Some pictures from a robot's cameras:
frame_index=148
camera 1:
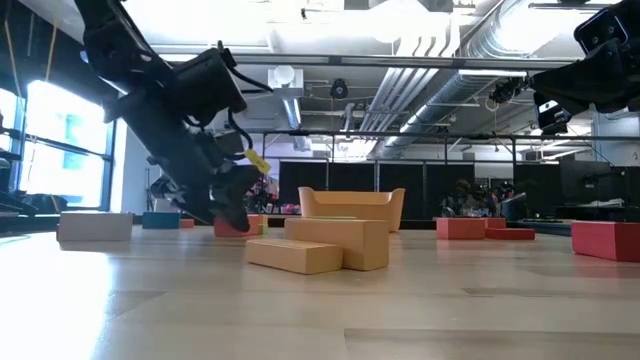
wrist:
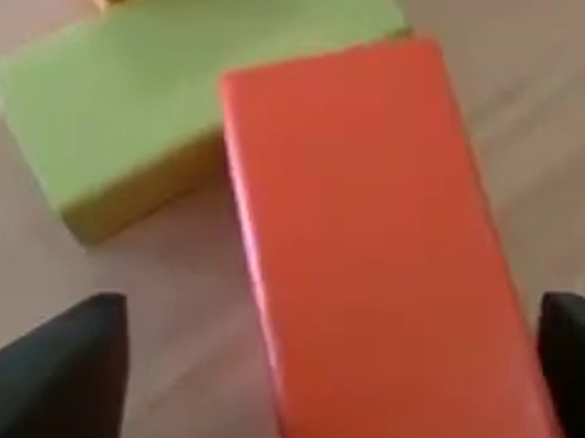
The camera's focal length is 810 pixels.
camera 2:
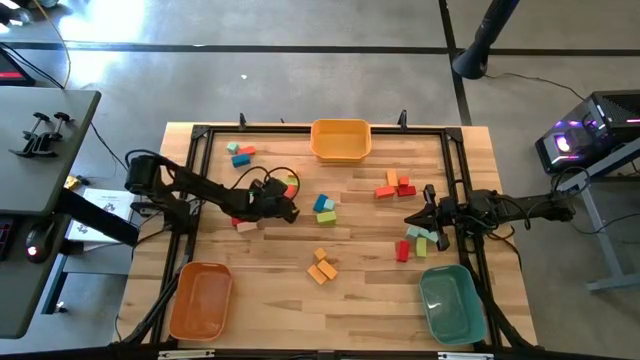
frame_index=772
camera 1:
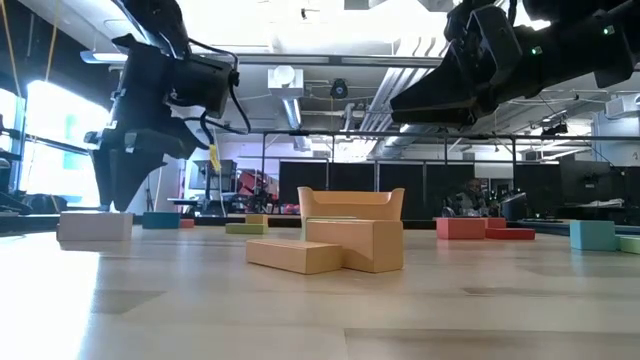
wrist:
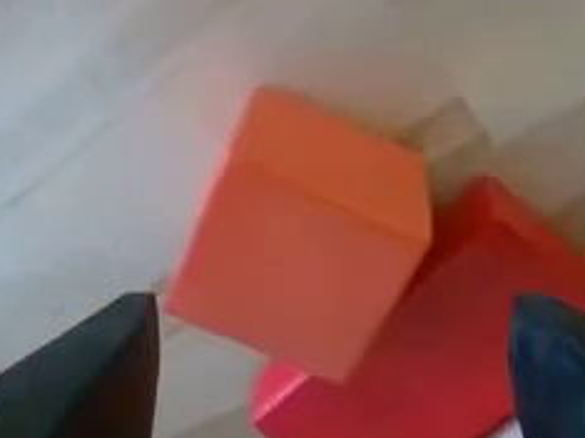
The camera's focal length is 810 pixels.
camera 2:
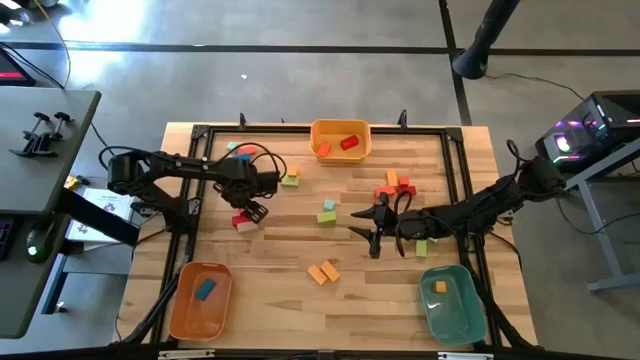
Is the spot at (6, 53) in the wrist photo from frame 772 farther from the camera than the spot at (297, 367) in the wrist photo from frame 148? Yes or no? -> Yes
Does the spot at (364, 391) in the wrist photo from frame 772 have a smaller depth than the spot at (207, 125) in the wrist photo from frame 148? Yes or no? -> No
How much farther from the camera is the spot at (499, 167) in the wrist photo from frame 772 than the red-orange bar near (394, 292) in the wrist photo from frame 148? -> 4.2 centimeters
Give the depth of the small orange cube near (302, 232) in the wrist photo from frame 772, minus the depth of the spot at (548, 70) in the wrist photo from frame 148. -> -2.6 centimeters
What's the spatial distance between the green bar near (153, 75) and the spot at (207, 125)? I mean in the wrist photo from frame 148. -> 1.2 centimeters
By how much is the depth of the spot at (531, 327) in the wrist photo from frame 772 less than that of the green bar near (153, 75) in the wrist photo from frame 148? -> 2.5 centimeters
